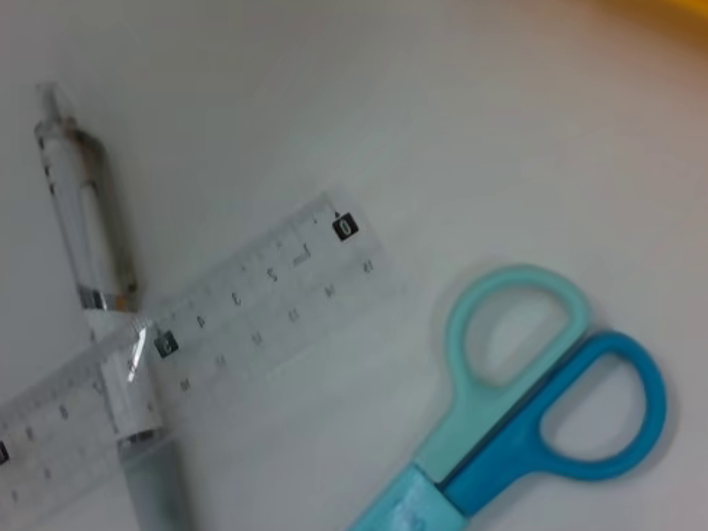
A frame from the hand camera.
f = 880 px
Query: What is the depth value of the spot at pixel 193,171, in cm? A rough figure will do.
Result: About 22 centimeters
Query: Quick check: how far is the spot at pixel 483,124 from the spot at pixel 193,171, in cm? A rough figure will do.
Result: About 7 centimeters
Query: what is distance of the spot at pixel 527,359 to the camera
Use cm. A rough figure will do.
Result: About 20 centimeters
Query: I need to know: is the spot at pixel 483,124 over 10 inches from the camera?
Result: No
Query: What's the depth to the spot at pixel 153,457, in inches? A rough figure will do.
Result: About 8 inches
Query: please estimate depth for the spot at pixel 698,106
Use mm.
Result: About 207 millimeters
